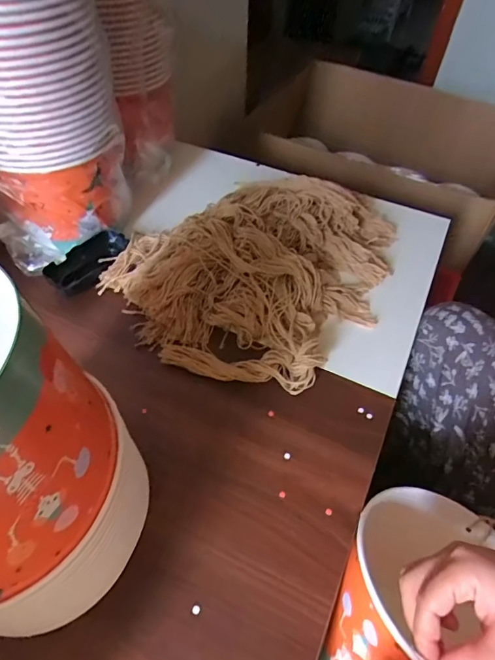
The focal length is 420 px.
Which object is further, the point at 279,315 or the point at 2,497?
the point at 279,315

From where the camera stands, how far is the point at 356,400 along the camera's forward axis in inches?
17.23

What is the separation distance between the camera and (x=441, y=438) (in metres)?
0.470

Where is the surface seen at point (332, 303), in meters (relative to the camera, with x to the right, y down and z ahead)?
(0.104, -0.032, 0.508)

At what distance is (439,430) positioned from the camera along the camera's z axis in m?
0.471

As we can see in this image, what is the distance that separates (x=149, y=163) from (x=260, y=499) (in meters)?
0.500

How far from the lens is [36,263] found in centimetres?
53.9

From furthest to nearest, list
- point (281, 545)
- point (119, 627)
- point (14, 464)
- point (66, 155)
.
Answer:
point (66, 155) > point (281, 545) > point (119, 627) > point (14, 464)

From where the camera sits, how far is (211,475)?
38.6cm

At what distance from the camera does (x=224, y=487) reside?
14.93 inches

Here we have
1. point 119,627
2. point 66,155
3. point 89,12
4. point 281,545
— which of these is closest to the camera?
point 119,627

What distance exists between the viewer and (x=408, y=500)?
15.17 inches

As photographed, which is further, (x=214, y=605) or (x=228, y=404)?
(x=228, y=404)

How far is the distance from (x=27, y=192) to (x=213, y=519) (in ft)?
1.332

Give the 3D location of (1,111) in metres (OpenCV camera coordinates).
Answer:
(-0.234, -0.208, 0.396)

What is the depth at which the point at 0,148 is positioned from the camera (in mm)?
424

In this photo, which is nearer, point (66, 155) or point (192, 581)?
point (192, 581)

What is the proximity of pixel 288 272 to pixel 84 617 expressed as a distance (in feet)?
1.213

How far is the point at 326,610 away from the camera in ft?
1.067

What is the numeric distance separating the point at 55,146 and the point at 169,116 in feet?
0.808

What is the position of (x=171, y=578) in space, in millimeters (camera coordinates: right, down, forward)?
(-61, 198, 331)

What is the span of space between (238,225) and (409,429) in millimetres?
342

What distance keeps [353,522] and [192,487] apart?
14.6 centimetres
